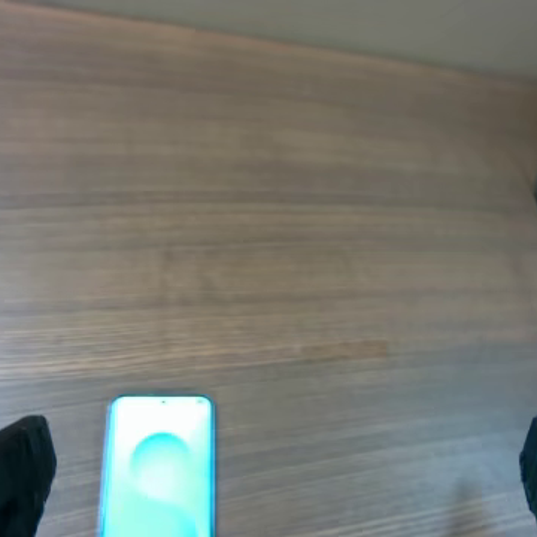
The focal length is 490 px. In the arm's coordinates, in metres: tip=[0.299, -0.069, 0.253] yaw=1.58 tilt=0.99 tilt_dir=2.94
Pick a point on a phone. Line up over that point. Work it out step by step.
Phone: at (160, 430)
Going straight down, the gripper lands at: (171, 503)
Gap right in the image ≈ -0.013 m
Gap up in the image ≈ 0.045 m
Image right, in the arm's axes = (cos(yaw), sin(yaw)) = (cos(1.58), sin(1.58)) = (-0.009, 1.000)
Image up, in the arm's axes = (-sin(yaw), cos(yaw)) = (-1.000, -0.009)
Move = gap right × image right + gap up × image up = -0.013 × (-0.009, 1.000) + 0.045 × (-1.000, -0.009) = (-0.045, -0.013) m
Target = tip + move = (0.299, -0.069) + (-0.045, -0.013) = (0.254, -0.082) m
Distance to move = √((-0.045)² + (-0.013)²) = 0.047 m
Lined up to begin with (within 0.02 m)? 0.047 ≥ 0.02, so no
